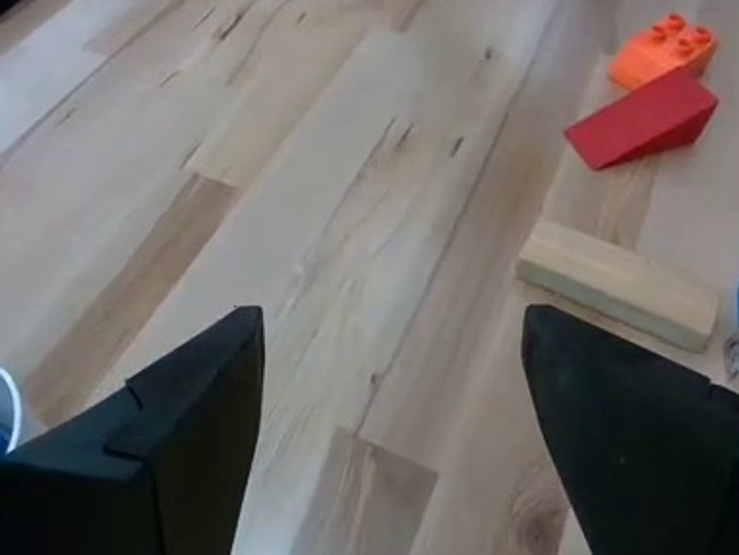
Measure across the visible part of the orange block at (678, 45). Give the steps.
Physical span ~ 5.1 cm
Edges: (616, 58), (715, 38)
Span in the image = sqrt((715 - 616)**2 + (58 - 38)**2) = 101 px
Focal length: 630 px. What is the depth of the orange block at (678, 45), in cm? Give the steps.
Distance = focal length * physical span / span in the image = 630 * 5.1 / 101 = 31.8 cm
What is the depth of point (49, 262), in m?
0.281
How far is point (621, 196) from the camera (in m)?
0.293
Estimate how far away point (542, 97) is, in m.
0.336
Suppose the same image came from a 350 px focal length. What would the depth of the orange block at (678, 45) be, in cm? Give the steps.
Distance = focal length * physical span / span in the image = 350 * 5.1 / 101 = 17.7 cm
